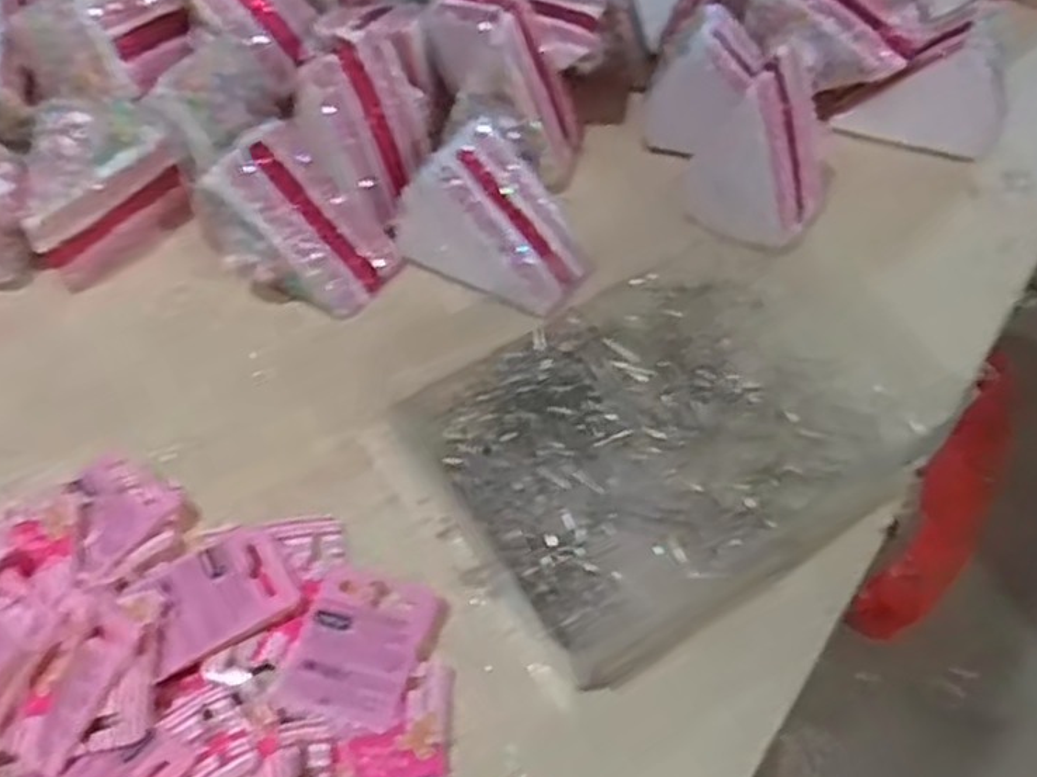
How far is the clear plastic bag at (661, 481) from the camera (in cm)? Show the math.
Endpoints: (485, 557), (831, 325)
Real size ≈ 19.0 cm
Size in pixels = √((831 - 485)² + (557 - 325)²) = 417 px
Focal length ≈ 990 px
Depth = focal length × real size / size in pixels = 990 × 19.0 / 417 = 45.1 cm
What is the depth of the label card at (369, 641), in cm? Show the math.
Endpoints: (408, 583), (338, 734)
Real size ≈ 6.6 cm
Size in pixels = √((408 - 338)² + (734 - 583)²) = 166 px
Depth = focal length × real size / size in pixels = 990 × 6.6 / 166 = 39.4 cm
